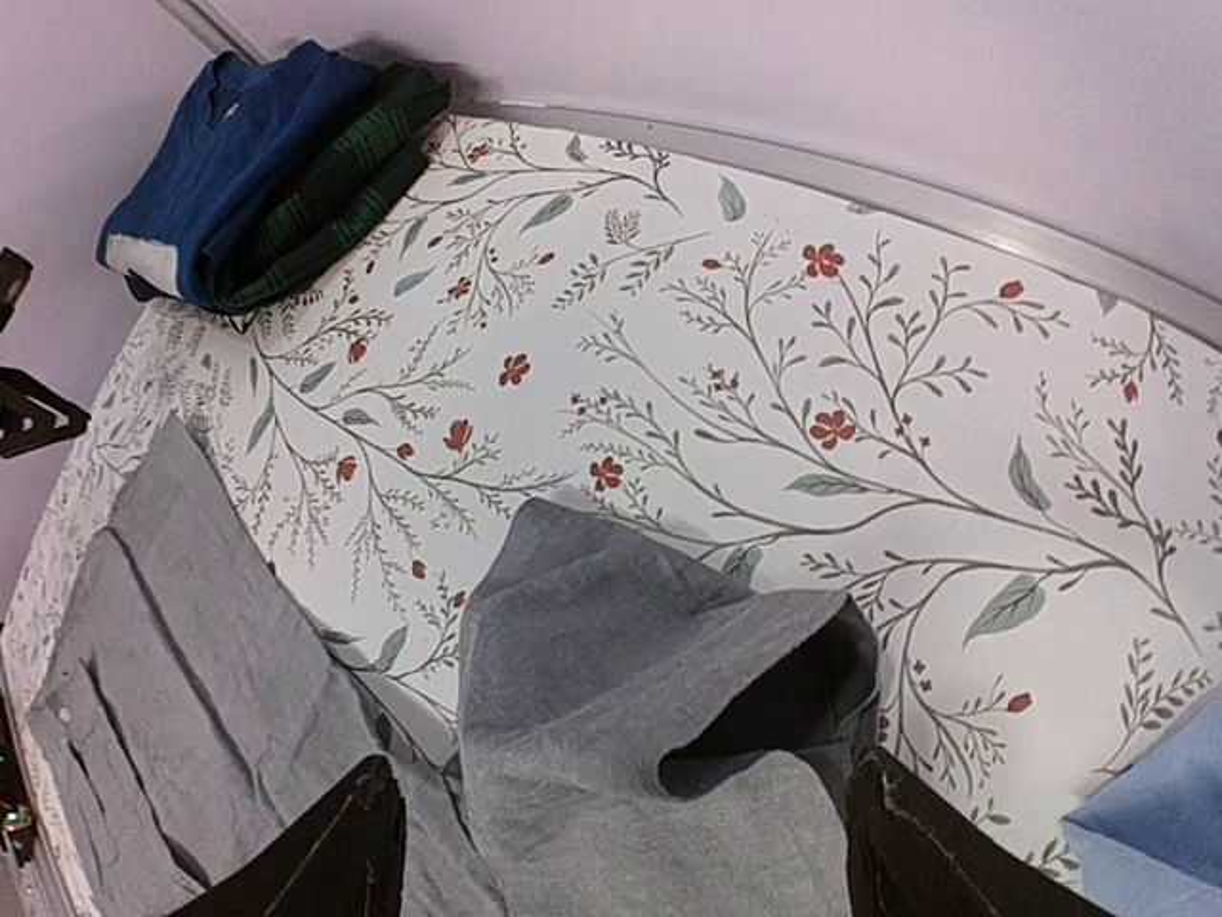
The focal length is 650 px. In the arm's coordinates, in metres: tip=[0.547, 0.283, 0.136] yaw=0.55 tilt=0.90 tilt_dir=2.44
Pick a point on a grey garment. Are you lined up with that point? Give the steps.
Grey garment: at (663, 717)
Going straight down, the gripper lands at: (743, 752)
Offset right in the image ≈ -0.012 m
Offset up in the image ≈ 0.012 m
Image right, in the arm's axes = (cos(yaw), sin(yaw)) = (cos(0.55), sin(0.55)) = (0.853, 0.523)
Image up, in the arm's axes = (-sin(yaw), cos(yaw)) = (-0.523, 0.853)
Move = offset right · image right + offset up · image up = -0.012 · (0.853, 0.523) + 0.012 · (-0.523, 0.853) = (-0.017, 0.004) m
Goal = tip + move = (0.547, 0.283) + (-0.017, 0.004) = (0.530, 0.287) m
Distance to move = √((-0.017)² + 0.004²) = 0.017 m
Lined up (within 0.02 m)? 0.017 < 0.02, so yes
